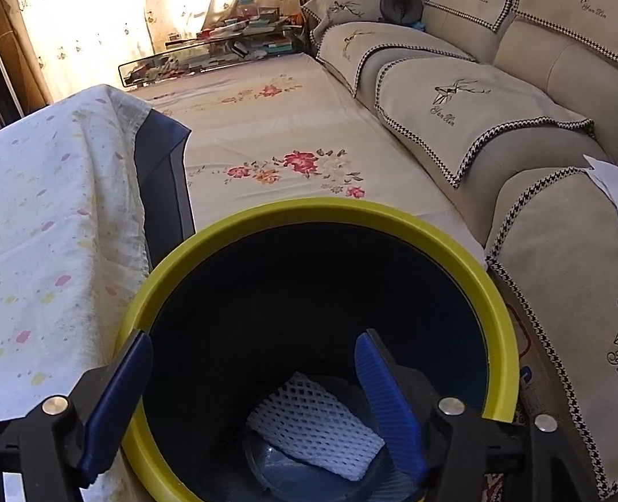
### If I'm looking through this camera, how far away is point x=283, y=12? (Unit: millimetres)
2184

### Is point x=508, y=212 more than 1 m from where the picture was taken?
no

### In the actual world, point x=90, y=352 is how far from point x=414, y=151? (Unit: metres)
1.106

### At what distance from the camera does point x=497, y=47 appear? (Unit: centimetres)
116.2

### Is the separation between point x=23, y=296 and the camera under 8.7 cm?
no

